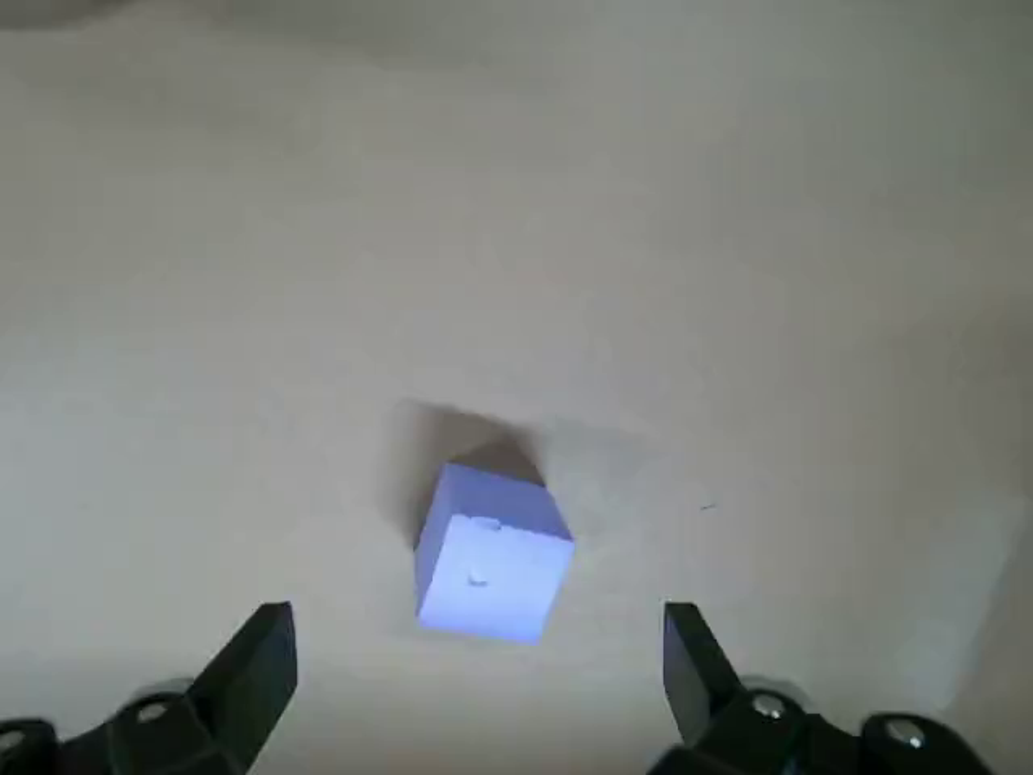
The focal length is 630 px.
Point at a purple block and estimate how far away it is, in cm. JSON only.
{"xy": [493, 554], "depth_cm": 28.1}
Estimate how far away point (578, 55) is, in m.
0.28
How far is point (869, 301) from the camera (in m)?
0.34
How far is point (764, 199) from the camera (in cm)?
31.8
